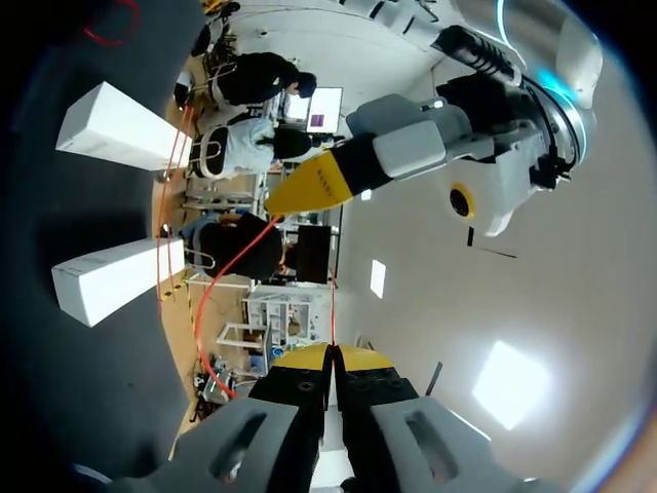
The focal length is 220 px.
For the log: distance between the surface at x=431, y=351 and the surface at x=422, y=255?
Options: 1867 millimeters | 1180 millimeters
1180 millimeters
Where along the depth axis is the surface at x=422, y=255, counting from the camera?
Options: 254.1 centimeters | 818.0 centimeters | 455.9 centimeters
254.1 centimeters
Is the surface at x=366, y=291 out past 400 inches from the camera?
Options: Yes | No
No
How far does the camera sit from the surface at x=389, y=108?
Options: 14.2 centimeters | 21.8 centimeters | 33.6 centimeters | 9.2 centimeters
9.2 centimeters
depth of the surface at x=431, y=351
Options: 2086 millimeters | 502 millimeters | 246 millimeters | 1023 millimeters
2086 millimeters
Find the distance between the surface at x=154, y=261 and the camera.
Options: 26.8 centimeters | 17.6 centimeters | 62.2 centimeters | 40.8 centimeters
26.8 centimeters
